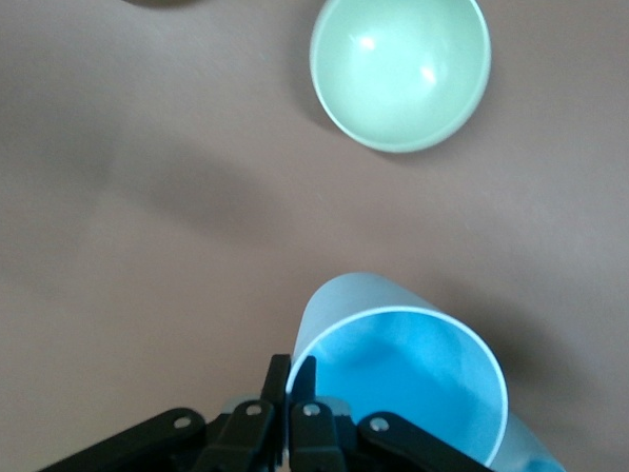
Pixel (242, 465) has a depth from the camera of 8.8 cm.
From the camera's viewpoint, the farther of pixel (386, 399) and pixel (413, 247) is pixel (413, 247).
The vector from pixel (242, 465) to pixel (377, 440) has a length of 3.5 cm.
